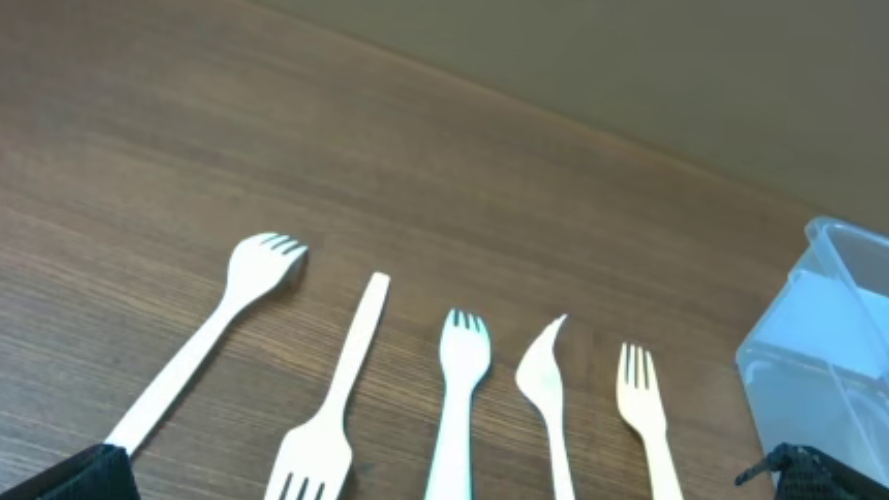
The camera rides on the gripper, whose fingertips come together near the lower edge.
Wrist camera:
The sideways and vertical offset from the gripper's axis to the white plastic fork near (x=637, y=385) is 9.6 centimetres to the right and 15.5 centimetres down.
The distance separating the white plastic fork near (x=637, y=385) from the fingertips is 28.4 centimetres.
